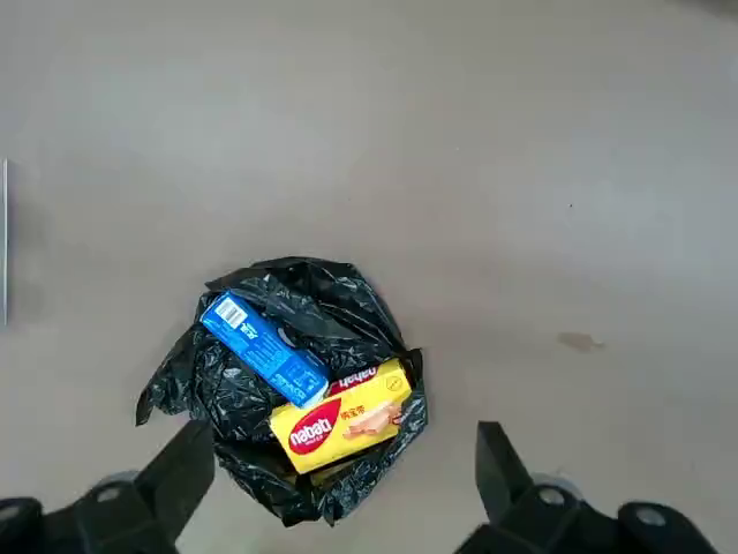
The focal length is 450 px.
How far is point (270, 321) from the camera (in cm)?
58.5
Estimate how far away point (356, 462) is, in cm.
60.3
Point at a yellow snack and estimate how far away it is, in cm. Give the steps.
Pixel: (358, 414)
Opposite edges: (281, 443), (410, 390)
Size in pixels = √((410 - 281)² + (443 - 390)²) = 139 px
Real size ≈ 19.6 cm
Distance = focal length × real size / size in pixels = 450 × 19.6 / 139 = 63.5 cm
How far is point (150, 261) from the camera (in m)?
0.612
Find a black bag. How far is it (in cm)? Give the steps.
Pixel: (326, 308)
Opposite edges: (233, 477), (365, 281)
Size in pixels = √((365 - 233)² + (477 - 281)²) = 236 px
Real size ≈ 32.3 cm
Distance = focal length × real size / size in pixels = 450 × 32.3 / 236 = 61.6 cm
